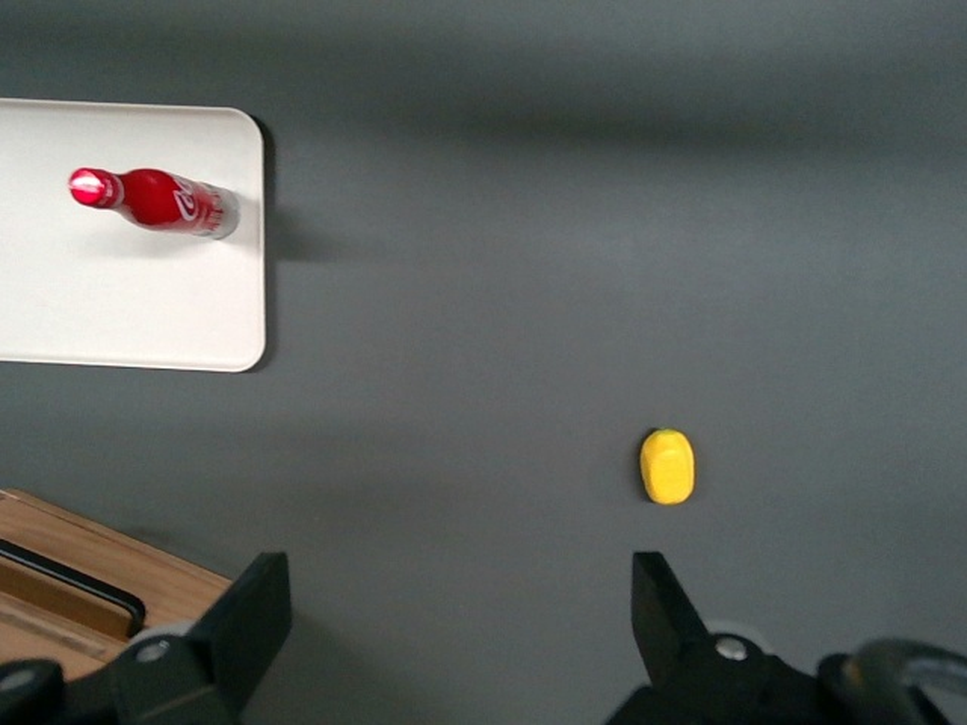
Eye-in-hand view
Q: To grasp the bottle located at (156,200), what opening width is needed? In centimetres, please. Just the number.
A: 4.8
Q: For this photo, is the bottle located at (156,200) or the tray located at (98,290) closer to the camera?
A: bottle
